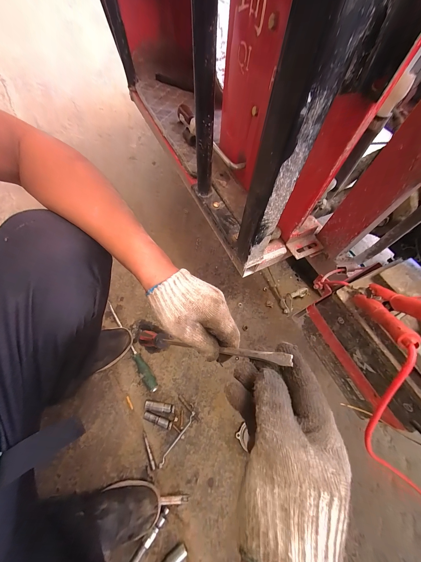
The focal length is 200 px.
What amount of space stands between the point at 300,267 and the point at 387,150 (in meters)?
0.488

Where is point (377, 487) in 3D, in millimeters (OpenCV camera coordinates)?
(411, 508, 495)

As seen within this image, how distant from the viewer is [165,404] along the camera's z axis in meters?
0.539

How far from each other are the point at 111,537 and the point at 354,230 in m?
0.729

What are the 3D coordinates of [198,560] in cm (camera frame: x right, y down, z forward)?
(-2.6, 59.4, 42.9)

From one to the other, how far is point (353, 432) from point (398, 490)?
131 mm

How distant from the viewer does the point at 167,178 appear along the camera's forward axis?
92.9 cm

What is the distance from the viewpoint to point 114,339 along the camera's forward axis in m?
0.573

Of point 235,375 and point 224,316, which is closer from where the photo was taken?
point 235,375

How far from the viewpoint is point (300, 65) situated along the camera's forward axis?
0.159 meters

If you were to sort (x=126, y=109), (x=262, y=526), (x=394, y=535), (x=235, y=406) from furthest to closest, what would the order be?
(x=126, y=109), (x=394, y=535), (x=235, y=406), (x=262, y=526)

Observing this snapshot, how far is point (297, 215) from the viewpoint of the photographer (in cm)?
35.3

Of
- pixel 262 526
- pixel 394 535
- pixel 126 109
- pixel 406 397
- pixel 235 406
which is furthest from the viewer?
pixel 126 109

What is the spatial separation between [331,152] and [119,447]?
2.347ft

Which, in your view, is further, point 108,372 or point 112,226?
point 108,372

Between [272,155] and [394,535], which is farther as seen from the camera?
[394,535]

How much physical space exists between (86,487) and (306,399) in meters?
0.578

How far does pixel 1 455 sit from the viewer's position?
0.225m

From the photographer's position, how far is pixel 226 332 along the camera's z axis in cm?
24.6

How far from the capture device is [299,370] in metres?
0.197

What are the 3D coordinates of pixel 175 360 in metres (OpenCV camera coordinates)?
(-0.104, 0.235, 0.596)

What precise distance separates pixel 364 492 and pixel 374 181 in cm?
70.5

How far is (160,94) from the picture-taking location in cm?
64.4
